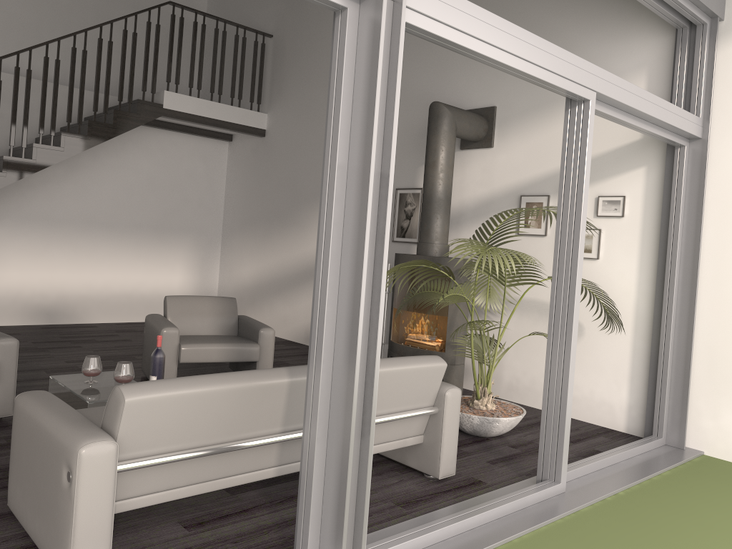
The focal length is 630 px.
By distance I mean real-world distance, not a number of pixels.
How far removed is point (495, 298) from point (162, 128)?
5456 mm

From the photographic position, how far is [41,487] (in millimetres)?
2400

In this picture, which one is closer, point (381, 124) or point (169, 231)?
point (381, 124)

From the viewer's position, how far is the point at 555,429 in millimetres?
3482

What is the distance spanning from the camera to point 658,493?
3619 mm

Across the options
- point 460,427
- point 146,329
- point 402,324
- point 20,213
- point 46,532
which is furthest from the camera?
point 20,213

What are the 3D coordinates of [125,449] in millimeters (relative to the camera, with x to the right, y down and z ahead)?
(-893, 740, 2351)

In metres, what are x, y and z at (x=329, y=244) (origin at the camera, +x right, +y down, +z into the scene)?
(-0.14, -0.02, 2.36)

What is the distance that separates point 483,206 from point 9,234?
5627 mm

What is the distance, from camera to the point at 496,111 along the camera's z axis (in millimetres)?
5920

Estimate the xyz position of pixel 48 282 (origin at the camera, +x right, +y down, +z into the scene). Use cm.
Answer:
(-397, 41, 792)

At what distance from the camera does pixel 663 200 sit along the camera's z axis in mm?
4657

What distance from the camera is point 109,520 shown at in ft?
7.40

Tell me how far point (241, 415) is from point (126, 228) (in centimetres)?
656

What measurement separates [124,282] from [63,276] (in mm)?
784

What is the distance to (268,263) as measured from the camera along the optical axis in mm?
8569

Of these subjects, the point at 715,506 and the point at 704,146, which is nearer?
the point at 715,506

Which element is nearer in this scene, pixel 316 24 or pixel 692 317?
pixel 692 317

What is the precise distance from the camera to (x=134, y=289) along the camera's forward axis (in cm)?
866

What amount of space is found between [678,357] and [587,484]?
1.44 metres

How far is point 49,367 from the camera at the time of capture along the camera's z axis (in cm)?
563

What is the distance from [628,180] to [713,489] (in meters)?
2.30

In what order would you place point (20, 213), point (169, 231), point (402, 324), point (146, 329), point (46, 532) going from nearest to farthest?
point (46, 532) → point (146, 329) → point (402, 324) → point (20, 213) → point (169, 231)
